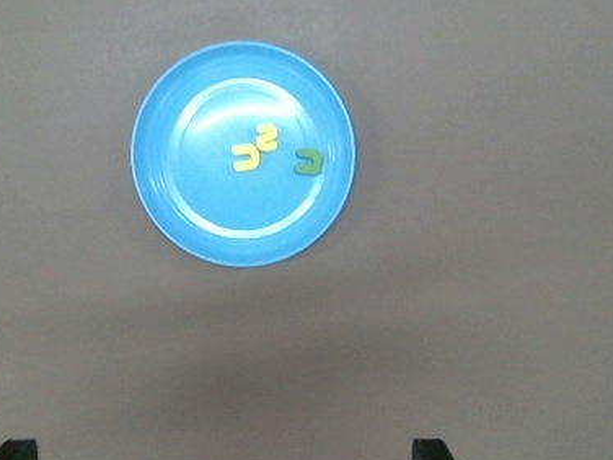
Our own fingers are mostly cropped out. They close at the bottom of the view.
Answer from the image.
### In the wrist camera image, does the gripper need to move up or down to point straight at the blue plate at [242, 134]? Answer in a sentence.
Nudge it up.

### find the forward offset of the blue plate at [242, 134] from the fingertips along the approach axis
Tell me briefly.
421 mm from the fingertips.

